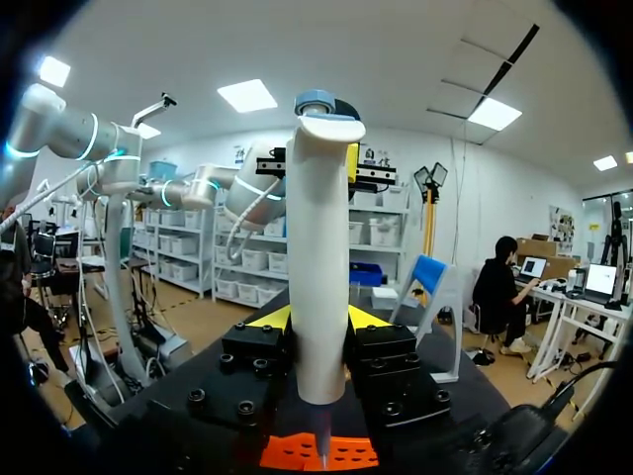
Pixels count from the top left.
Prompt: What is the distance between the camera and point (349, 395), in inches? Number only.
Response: 12.3

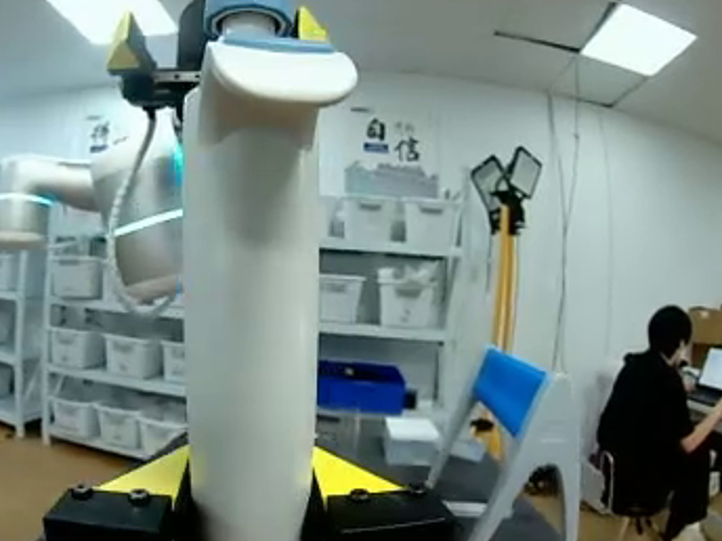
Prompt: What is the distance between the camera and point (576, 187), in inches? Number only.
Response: 111.7

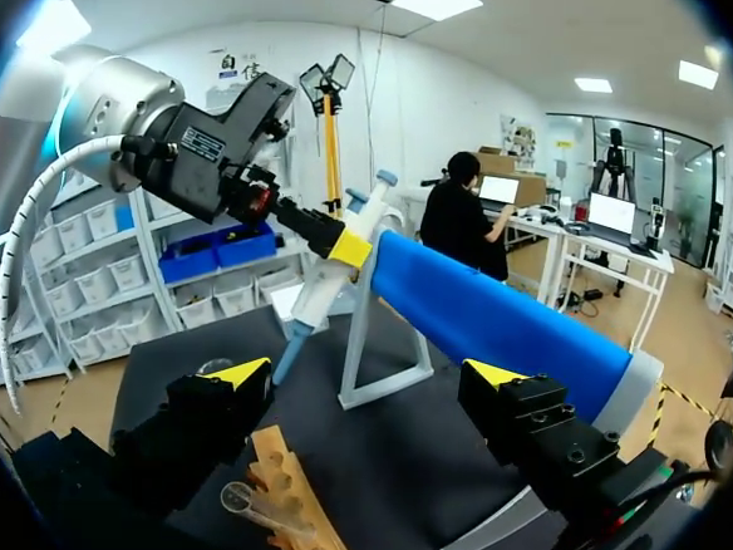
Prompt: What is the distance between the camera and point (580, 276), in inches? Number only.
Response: 87.5

